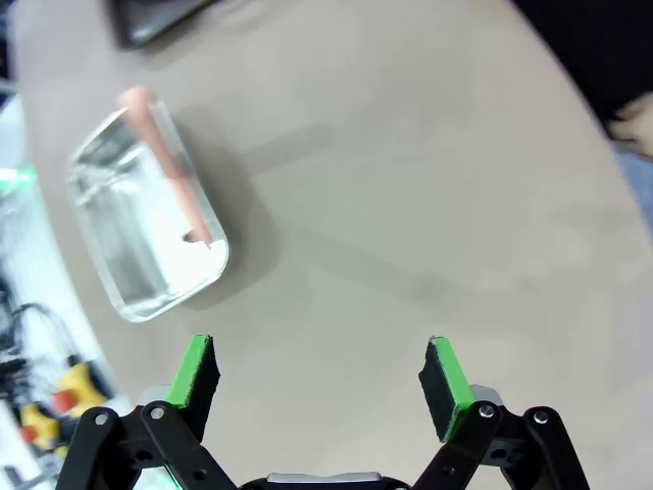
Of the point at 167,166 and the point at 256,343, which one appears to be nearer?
the point at 167,166

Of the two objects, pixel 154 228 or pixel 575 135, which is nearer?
pixel 575 135

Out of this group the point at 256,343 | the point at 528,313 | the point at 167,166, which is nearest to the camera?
the point at 167,166

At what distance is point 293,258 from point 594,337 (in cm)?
29.9

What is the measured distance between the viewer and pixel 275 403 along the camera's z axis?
33.5 centimetres

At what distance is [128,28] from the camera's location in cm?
33.6

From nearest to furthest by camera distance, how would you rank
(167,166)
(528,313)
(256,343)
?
(167,166)
(528,313)
(256,343)

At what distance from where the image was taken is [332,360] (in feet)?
1.064

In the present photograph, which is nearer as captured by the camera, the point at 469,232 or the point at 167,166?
the point at 167,166

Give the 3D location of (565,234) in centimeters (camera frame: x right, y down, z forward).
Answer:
(21.5, -1.5, 28.7)

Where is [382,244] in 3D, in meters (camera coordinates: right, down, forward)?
(0.046, -0.005, 0.314)

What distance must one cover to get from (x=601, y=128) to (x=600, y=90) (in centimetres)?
4.1

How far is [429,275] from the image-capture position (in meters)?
0.308

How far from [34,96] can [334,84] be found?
1.454 ft

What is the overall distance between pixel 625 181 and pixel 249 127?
14.67 inches

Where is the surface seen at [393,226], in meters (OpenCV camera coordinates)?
(0.055, -0.021, 0.312)

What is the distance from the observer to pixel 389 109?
12.15 inches

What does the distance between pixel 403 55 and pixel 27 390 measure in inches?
36.89

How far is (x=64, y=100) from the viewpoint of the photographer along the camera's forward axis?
367 mm

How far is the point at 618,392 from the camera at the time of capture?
0.277 m

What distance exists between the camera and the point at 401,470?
317mm

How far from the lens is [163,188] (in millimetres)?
344

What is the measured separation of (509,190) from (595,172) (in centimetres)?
9.7
